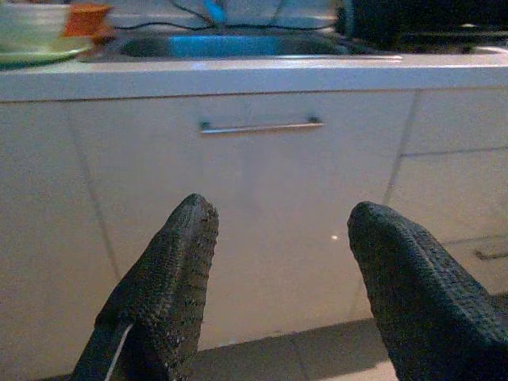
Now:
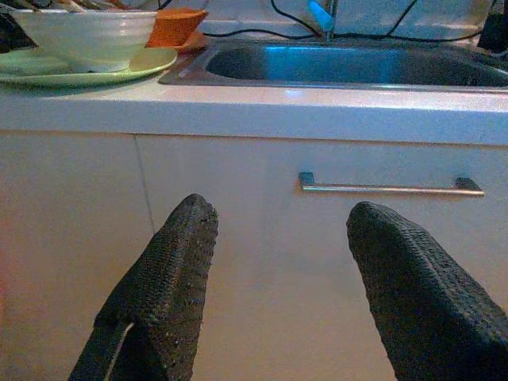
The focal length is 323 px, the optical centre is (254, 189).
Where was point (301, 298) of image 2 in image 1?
[220, 228]
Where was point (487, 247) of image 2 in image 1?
[343, 166]
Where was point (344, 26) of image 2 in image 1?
[235, 18]
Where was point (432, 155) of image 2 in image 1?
[291, 100]
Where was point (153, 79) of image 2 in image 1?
[72, 60]
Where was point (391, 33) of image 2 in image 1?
[273, 23]
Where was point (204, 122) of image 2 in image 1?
[122, 86]
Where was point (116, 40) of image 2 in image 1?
[34, 27]
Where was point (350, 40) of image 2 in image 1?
[241, 30]
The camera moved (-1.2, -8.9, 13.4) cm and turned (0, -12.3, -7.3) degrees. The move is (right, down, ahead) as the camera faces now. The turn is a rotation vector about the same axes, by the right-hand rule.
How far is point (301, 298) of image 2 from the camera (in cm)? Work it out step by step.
In image 1: (220, 228)
Lens distortion: small
Without the rotation = (220, 228) rotated by (0, 12.3, 7.3) degrees = (285, 228)
Shift in y = 228 − 298 = -70 px
Pixels from centre = 228 − 189 = 39 px
Depth = (focal length × move down − pixels from centre × move ahead) ÷ shift = (323 × (-8.9) − 39 × 13.4) ÷ (-70) = (-2874.7 − 522.6) ÷ (-70) = -3397.3 ÷ (-70) = 48.5 cm
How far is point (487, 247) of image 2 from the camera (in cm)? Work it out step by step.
In image 1: (343, 166)
Lens distortion: small
Without the rotation = (343, 166) rotated by (0, 12.3, 7.3) degrees = (426, 181)
Shift in y = 181 − 247 = -66 px
Pixels from centre = 181 − 189 = -8 px
Depth = (focal length × move down − pixels from centre × move ahead) ÷ shift = (323 × (-8.9) − (-8) × 13.4) ÷ (-66) = (-2874.7 − (-107.2)) ÷ (-66) = -2767.5 ÷ (-66) = 41.9 cm
